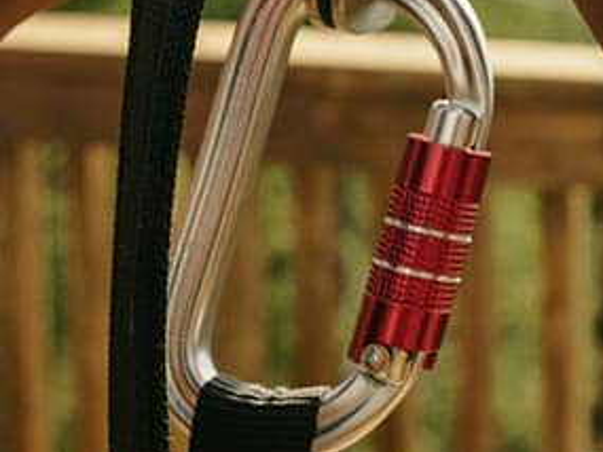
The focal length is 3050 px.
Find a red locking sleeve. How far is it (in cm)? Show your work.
Pixel: (422, 250)
Edges: (392, 347), (451, 148)
Apparent size = √((451 - 392)² + (347 - 148)²) = 208 px
Physical size ≈ 4.2 cm
Depth = focal length · physical size / apparent size = 3050 · 4.2 / 208 = 61.6 cm
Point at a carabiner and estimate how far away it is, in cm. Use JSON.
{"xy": [405, 224], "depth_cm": 62.5}
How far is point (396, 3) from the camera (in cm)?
64.0
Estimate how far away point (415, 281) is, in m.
0.621
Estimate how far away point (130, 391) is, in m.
0.618
